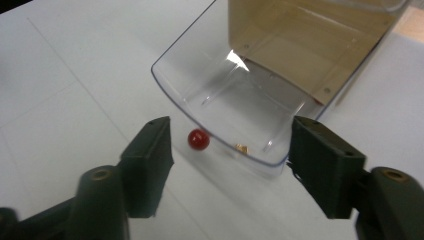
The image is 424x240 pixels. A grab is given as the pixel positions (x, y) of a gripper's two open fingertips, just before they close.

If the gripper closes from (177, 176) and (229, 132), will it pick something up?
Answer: Yes

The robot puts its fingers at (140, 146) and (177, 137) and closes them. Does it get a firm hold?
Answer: No

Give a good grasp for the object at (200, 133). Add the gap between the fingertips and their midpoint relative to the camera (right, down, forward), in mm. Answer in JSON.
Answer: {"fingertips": [[182, 154], [221, 146]], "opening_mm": 34, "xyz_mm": [-8, 26, 185]}

